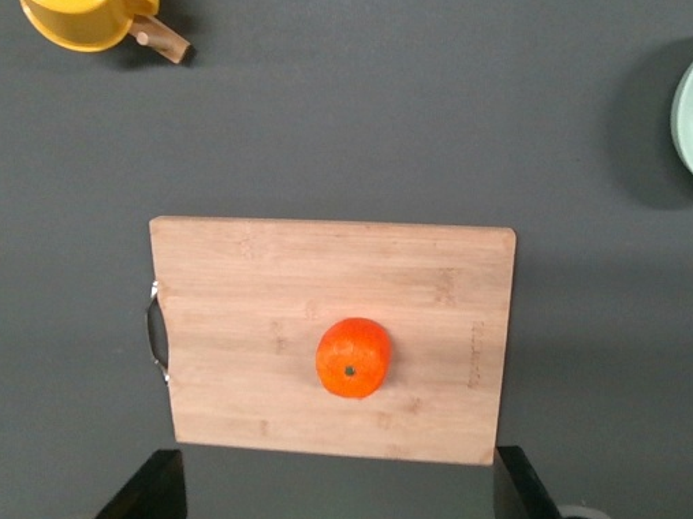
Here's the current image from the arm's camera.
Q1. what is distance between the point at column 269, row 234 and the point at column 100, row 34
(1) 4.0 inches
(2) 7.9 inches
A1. (2) 7.9 inches

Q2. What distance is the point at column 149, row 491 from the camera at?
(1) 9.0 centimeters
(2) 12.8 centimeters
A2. (2) 12.8 centimeters

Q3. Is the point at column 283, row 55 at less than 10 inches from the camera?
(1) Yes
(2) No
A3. (2) No

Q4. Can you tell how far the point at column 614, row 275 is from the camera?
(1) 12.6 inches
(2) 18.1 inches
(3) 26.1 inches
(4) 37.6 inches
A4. (2) 18.1 inches

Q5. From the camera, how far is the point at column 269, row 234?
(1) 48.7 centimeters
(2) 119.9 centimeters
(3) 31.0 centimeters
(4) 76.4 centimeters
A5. (1) 48.7 centimeters

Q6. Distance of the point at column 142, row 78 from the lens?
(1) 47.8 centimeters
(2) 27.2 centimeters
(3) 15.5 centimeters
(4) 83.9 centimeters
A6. (1) 47.8 centimeters

